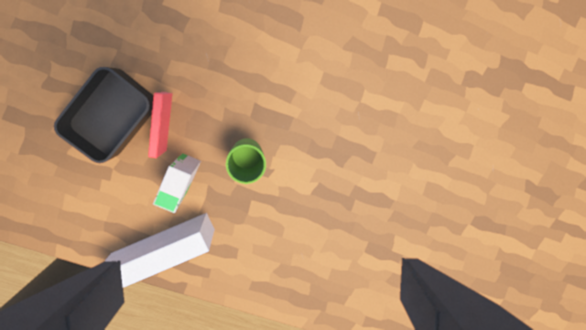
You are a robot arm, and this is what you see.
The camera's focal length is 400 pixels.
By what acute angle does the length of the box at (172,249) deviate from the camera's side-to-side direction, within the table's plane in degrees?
22

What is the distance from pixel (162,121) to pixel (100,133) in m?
0.07

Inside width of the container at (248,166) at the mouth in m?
0.03

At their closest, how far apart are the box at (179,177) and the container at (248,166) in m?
0.03

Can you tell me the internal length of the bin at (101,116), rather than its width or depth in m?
0.07

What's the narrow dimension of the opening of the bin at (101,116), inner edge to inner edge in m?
0.05

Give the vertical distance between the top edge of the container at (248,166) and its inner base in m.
0.05

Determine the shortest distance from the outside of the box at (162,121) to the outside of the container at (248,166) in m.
0.06

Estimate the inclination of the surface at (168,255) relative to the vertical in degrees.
90

